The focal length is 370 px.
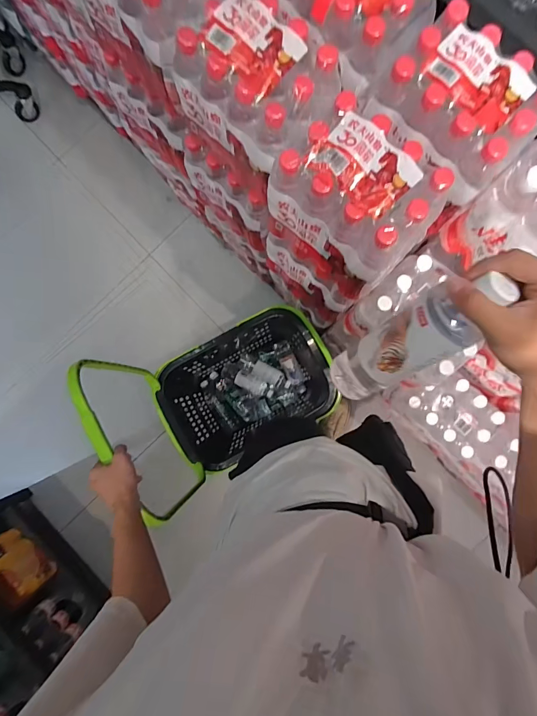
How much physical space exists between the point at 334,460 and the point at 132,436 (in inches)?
57.89

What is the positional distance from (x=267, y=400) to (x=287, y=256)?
723 millimetres

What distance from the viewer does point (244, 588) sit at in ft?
1.029

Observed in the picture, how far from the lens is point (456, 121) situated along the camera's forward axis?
541 mm

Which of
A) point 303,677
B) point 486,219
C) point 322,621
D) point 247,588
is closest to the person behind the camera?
point 303,677

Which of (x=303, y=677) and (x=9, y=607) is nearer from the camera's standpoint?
(x=303, y=677)

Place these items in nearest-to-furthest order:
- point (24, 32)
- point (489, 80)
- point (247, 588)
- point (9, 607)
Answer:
point (247, 588) < point (489, 80) < point (9, 607) < point (24, 32)

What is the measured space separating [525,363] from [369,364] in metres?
0.139

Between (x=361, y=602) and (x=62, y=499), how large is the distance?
1.635 metres

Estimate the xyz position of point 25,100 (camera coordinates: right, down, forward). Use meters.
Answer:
(-1.042, -1.102, 1.569)

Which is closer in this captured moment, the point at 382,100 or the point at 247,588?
the point at 247,588

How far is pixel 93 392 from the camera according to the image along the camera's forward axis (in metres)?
1.596

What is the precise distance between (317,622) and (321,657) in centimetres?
2.5

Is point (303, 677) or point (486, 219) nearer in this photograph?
point (303, 677)

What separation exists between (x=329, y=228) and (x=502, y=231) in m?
0.291

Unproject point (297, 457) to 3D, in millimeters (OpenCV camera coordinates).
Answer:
(48, 164, 604)

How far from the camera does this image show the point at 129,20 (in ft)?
2.058

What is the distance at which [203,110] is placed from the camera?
2.091ft

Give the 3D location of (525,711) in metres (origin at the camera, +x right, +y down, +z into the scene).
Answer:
(0.134, 0.184, 0.191)

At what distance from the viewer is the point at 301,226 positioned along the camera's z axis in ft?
2.088

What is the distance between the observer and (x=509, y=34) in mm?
566

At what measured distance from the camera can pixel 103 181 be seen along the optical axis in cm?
155.2

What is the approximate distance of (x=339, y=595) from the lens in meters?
0.284
